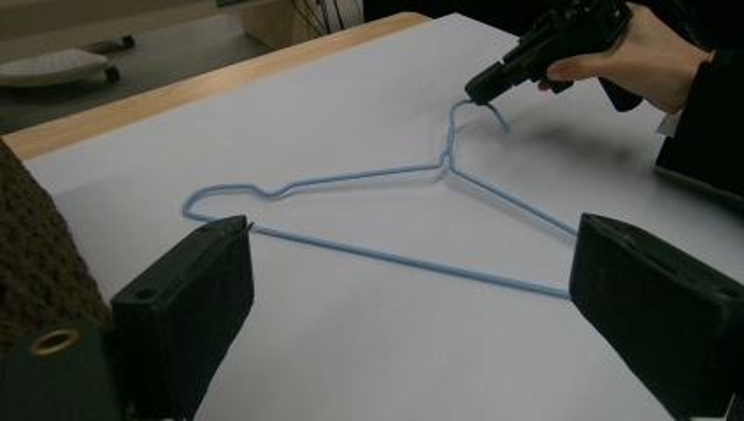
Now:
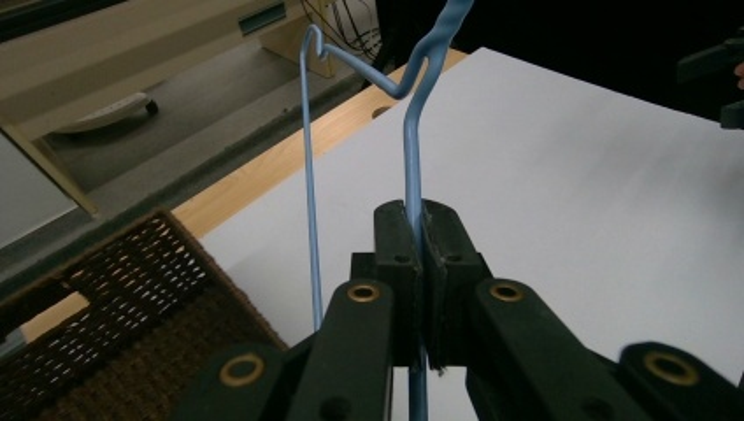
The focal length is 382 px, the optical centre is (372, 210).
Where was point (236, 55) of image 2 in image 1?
[215, 36]
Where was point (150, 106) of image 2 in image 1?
[110, 71]
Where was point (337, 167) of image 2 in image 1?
[257, 98]
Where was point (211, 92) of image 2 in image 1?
[181, 67]
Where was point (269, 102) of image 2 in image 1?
hidden
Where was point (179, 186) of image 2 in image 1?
hidden
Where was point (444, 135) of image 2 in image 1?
[394, 82]
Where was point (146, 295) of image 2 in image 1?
out of view
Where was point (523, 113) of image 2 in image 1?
hidden
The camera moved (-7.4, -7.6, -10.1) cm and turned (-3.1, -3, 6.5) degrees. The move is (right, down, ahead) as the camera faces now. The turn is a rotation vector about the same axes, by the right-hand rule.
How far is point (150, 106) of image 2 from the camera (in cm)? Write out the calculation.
Match in image 1: (110, 71)
Lens distortion: small
Without the rotation = (110, 71) rotated by (3.1, 3, -6.5) degrees = (119, 82)
Disparity in x = 119 - 150 = -31 px
Pixels from centre = 119 - 372 = -253 px
Depth = (focal length * move right - pixels from centre * move ahead) / disparity = (382 * (-7.4) - (-253) * (-10.1)) / (-31) = (-2826.8 - 2555.3) / (-31) = -5382.1 / (-31) = 173.6 cm
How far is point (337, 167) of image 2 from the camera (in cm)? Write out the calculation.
Match in image 1: (257, 98)
Lens distortion: small
Without the rotation = (257, 98) rotated by (3.1, 3, -6.5) degrees = (264, 90)
Disparity in y = 90 - 167 = -77 px
Pixels from centre = 90 - 210 = -120 px
Depth = (focal length * move down - pixels from centre * move ahead) / disparity = (382 * (-7.6) - (-120) * (-10.1)) / (-77) = (-2903.2 - 1212) / (-77) = -4115.2 / (-77) = 53.4 cm
